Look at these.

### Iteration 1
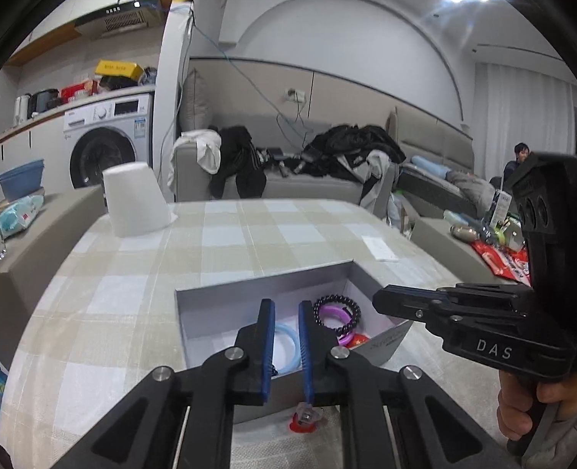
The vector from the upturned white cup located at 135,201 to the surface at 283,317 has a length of 31.5 cm.
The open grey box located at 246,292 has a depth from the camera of 20.1 cm.
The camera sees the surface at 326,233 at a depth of 45.1 cm.

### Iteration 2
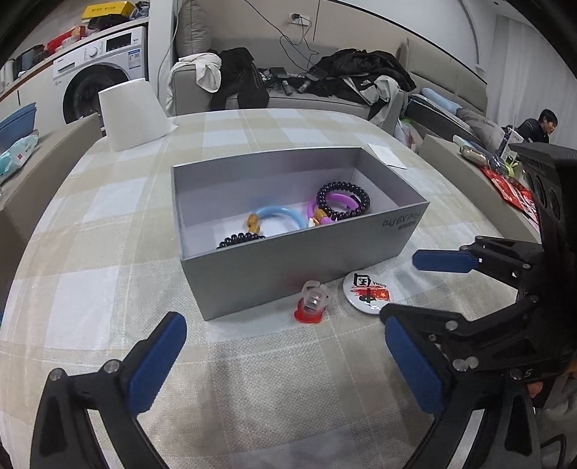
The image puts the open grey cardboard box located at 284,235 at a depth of 11.6 cm.
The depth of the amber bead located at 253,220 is 20.2 cm.

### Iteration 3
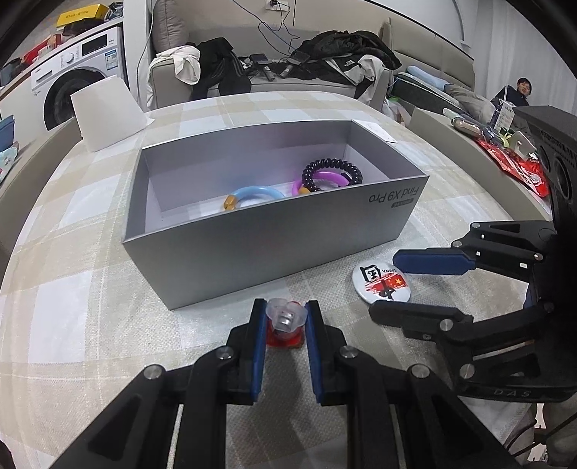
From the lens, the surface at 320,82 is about 111.1 cm away.
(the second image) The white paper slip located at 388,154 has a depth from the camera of 39.2 cm.
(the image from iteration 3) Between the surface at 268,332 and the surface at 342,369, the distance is 5.3 cm.
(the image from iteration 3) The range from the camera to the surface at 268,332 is 11.5 cm.
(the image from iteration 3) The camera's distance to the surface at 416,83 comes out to 148.8 cm.
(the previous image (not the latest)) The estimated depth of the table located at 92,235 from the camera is 17.9 cm.
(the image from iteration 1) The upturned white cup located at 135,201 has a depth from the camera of 34.2 cm.
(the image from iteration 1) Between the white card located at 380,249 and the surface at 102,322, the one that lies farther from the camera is the white card located at 380,249.
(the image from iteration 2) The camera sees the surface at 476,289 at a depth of 18.7 cm.
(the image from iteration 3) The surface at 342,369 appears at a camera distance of 7.0 cm.
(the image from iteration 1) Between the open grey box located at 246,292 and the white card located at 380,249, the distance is 30.4 cm.
